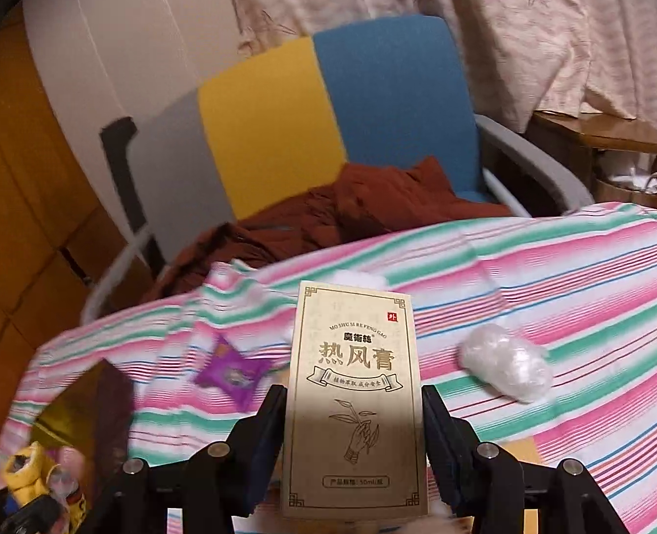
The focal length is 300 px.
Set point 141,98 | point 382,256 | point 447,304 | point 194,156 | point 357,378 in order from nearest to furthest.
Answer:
point 357,378
point 447,304
point 382,256
point 194,156
point 141,98

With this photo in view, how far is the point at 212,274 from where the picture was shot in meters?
0.419

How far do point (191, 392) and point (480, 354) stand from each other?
26.2 cm

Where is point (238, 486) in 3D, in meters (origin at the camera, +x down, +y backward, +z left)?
(0.056, -0.061, 0.025)

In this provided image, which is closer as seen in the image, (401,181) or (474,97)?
(401,181)

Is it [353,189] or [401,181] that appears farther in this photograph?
[353,189]

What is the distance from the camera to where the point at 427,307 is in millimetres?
266

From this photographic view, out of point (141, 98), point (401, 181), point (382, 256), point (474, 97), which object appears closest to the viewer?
point (382, 256)

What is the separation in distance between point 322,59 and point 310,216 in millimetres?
461

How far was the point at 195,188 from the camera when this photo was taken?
0.892m

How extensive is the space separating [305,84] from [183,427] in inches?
32.06

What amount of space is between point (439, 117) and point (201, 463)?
85.6 cm

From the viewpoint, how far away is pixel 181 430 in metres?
0.230

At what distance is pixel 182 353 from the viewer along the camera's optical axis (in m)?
0.324

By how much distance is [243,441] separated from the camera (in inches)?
3.06

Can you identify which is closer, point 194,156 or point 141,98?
point 194,156

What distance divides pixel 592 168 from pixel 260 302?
2.703 feet

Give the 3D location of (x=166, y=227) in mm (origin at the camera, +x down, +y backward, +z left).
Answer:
(-160, -976, 584)

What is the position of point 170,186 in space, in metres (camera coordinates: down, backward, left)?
(-0.290, -0.904, 0.538)

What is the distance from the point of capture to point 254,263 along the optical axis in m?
0.616

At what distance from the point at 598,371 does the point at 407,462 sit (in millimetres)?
200

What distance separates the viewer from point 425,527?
11.9 cm

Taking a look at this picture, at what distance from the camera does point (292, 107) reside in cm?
74.6
